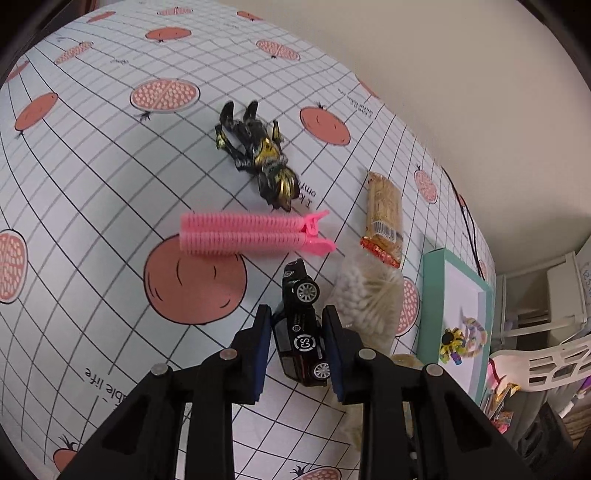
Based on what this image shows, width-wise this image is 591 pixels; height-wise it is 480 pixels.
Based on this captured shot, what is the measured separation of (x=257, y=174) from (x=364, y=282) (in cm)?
11.2

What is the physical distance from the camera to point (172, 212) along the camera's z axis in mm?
138

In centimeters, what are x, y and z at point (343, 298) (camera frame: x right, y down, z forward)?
(3.5, 3.1, 15.6)

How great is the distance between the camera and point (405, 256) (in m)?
0.235

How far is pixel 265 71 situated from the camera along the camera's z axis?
0.217 metres

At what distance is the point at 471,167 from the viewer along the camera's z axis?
358mm

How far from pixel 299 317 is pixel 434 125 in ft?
1.540

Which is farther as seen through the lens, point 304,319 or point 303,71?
point 303,71

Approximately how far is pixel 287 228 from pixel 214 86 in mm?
178

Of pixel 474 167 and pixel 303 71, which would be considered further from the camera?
pixel 474 167

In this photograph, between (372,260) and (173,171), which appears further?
(372,260)

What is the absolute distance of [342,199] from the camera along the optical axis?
21.0 cm

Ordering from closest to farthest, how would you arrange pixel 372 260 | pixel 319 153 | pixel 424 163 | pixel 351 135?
1. pixel 372 260
2. pixel 319 153
3. pixel 351 135
4. pixel 424 163

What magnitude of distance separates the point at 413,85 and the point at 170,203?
18.02 inches

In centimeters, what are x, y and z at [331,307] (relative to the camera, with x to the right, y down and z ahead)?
(1.9, 2.7, 11.5)

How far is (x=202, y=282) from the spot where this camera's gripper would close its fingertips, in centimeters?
6.1

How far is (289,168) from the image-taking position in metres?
0.146

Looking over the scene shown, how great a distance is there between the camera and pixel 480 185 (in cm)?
37.3

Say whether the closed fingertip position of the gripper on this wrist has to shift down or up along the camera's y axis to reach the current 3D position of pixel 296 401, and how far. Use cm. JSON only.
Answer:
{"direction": "down", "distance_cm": 7.5}

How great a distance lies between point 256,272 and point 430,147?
1.517 feet

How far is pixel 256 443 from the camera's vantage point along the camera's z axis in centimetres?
12.1

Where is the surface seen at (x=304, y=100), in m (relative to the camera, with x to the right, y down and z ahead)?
(0.012, -0.185, 0.229)

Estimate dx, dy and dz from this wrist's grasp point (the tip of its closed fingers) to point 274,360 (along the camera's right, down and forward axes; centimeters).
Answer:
(-1.3, 3.9, 1.5)

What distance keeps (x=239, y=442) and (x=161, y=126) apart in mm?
253

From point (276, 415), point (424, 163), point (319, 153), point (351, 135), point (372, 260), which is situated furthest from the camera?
point (424, 163)

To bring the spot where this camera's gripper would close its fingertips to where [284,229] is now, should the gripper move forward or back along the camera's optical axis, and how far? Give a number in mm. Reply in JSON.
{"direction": "forward", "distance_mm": 20}

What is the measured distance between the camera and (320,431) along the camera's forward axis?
0.144 metres
